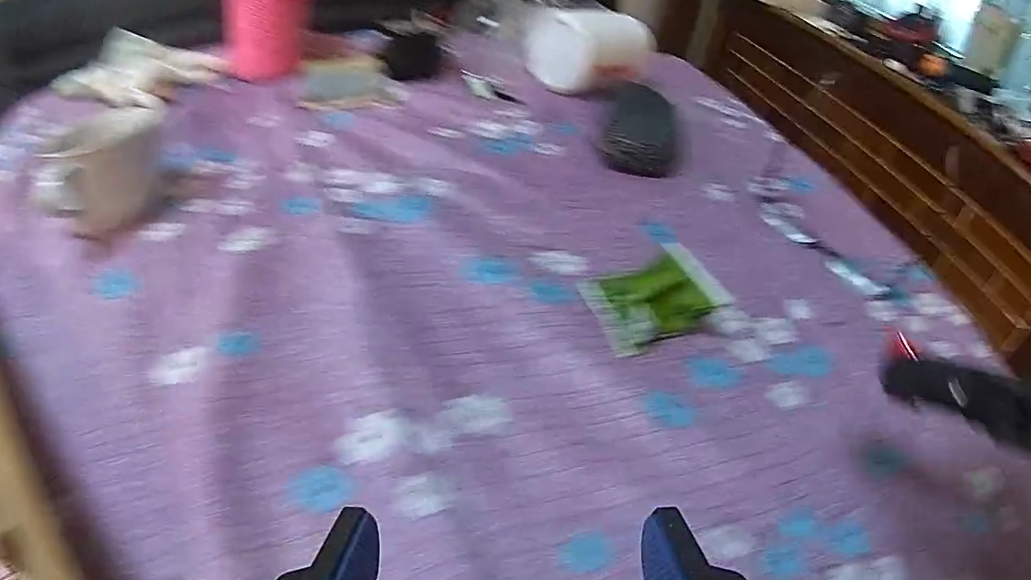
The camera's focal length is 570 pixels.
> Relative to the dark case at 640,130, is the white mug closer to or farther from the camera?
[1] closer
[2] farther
1
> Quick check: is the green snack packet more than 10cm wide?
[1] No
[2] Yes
1
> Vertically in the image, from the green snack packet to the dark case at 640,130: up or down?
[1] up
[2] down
1
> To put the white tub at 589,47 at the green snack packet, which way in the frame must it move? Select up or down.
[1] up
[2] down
2
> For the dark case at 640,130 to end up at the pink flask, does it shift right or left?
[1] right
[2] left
2
